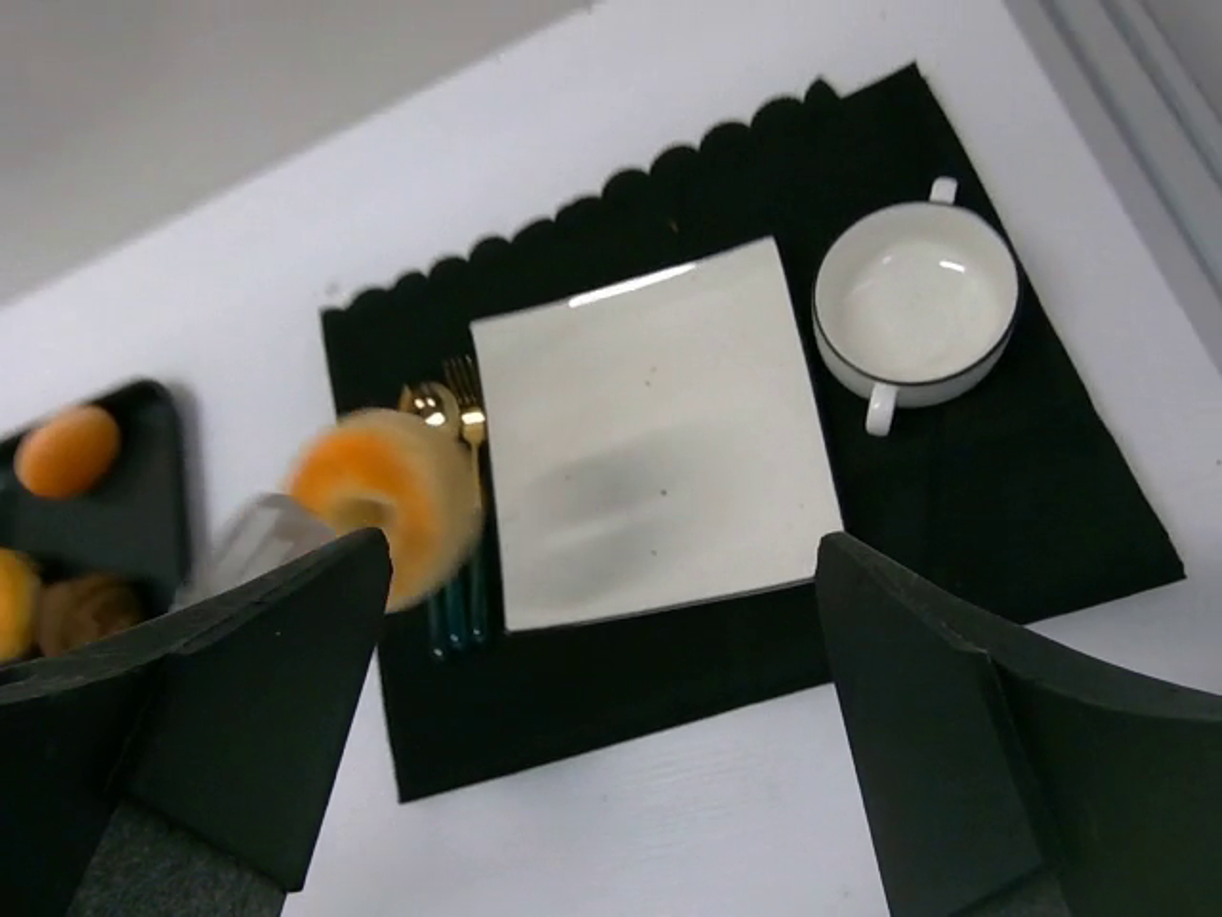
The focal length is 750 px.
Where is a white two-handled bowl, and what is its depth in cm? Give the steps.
Location: (915, 302)
Edges: (824, 362), (1007, 245)
Apparent size = √((1007 − 824)² + (362 − 245)²) = 217 px
Actual size ≈ 11.3 cm
Distance from the camera = focal length × actual size ÷ apparent size = 750 × 11.3 ÷ 217 = 39.1 cm
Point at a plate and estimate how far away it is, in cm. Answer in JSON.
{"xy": [650, 430], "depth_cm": 47.2}
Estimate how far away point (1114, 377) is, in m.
0.410
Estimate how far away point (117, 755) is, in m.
0.075
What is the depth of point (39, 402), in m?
0.668
